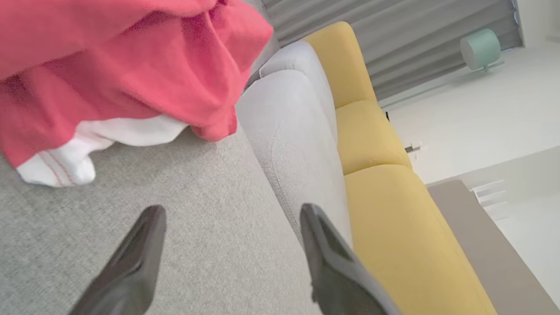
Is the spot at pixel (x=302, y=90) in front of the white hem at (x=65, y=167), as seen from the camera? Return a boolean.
False
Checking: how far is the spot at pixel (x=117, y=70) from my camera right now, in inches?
5.4
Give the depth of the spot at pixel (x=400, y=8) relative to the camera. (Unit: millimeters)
3428
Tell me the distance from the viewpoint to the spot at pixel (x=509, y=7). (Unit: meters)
3.394
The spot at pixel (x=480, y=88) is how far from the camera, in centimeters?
294.2
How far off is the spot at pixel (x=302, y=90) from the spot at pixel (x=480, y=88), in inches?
88.1
